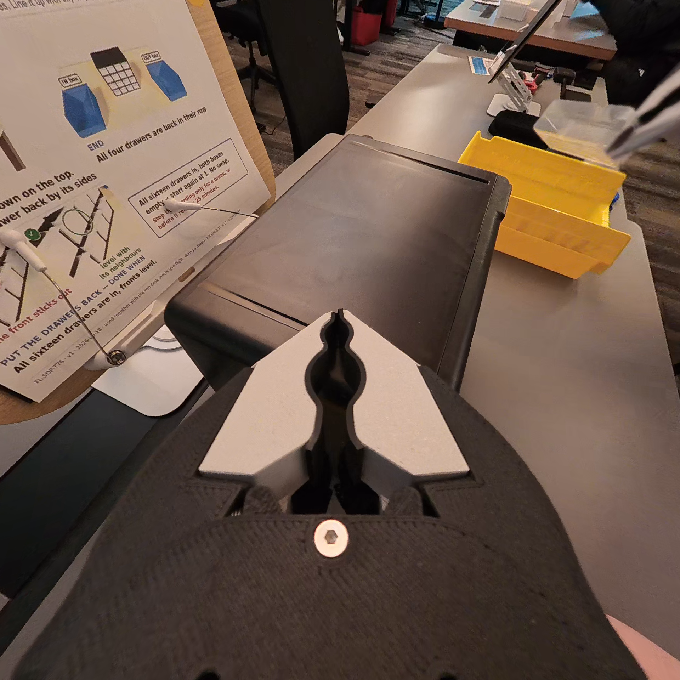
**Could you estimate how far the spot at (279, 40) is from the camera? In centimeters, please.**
70 centimeters

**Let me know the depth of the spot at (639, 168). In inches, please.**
93 inches

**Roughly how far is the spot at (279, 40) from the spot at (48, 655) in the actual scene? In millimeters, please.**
1021 millimeters

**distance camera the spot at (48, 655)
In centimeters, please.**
4 centimeters

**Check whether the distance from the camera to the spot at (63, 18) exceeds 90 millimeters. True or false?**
True

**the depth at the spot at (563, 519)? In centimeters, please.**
30 centimeters

